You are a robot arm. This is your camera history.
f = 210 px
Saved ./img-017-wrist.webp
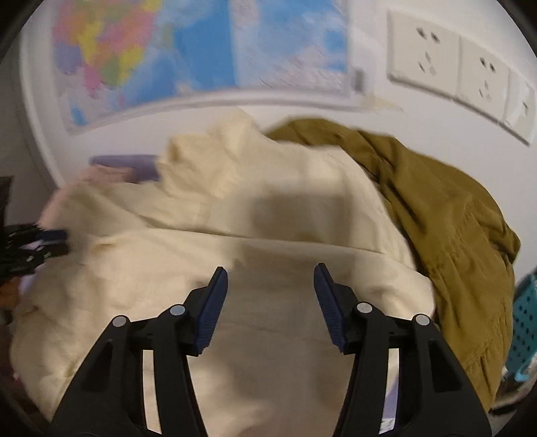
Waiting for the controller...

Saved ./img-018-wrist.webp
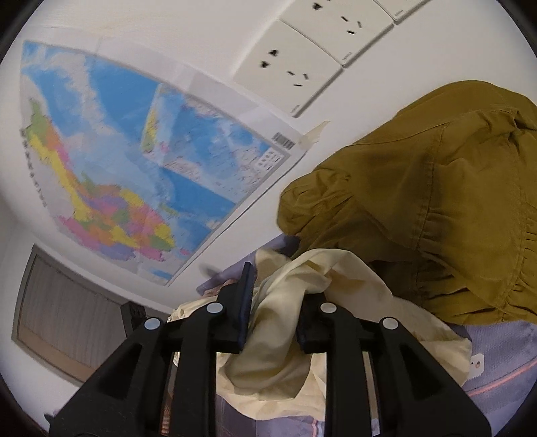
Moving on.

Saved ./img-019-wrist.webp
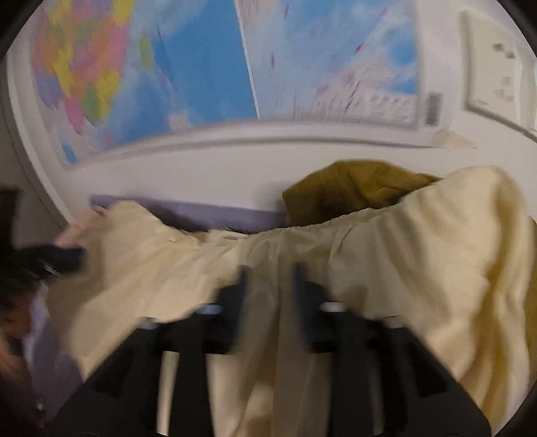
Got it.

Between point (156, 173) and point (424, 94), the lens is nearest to point (424, 94).
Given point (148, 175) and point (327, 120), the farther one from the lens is point (148, 175).
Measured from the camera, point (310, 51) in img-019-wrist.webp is 0.10m away.
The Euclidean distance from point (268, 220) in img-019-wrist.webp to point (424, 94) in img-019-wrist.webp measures 0.19m.
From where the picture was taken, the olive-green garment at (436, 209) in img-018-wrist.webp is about 0.12m away.
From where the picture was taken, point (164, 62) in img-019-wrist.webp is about 0.13m away.
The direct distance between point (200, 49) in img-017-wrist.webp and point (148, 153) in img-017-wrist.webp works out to 0.25m.
